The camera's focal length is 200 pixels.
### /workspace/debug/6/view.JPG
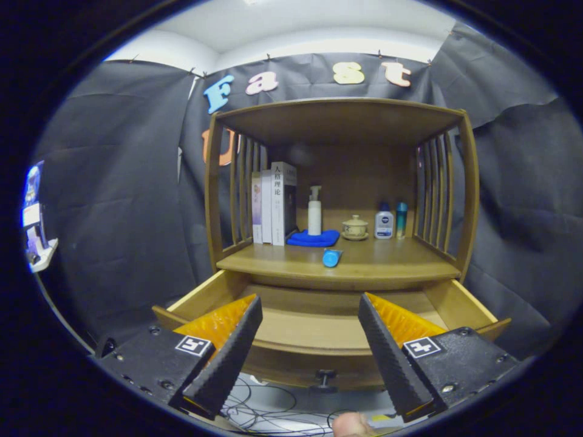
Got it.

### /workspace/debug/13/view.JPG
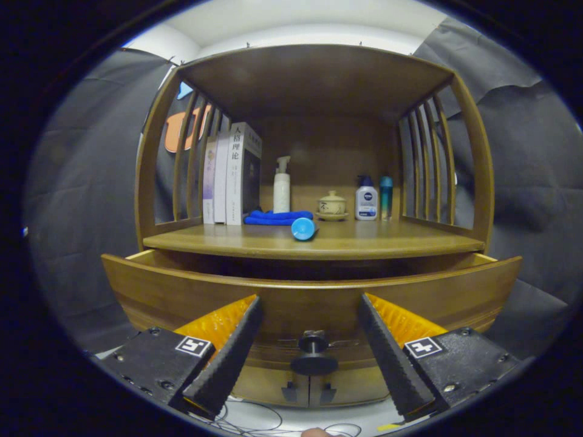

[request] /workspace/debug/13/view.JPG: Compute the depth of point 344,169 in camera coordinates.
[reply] Depth: 0.541 m.
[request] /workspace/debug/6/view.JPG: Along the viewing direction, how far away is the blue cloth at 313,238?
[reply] 0.579 m from the camera.
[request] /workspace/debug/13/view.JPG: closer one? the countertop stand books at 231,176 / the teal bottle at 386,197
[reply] The nearer one is the countertop stand books.
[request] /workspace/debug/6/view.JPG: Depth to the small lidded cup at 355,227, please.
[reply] Maybe 0.595 m.
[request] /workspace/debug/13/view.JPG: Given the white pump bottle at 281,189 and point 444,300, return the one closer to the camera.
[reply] Looks like point 444,300.
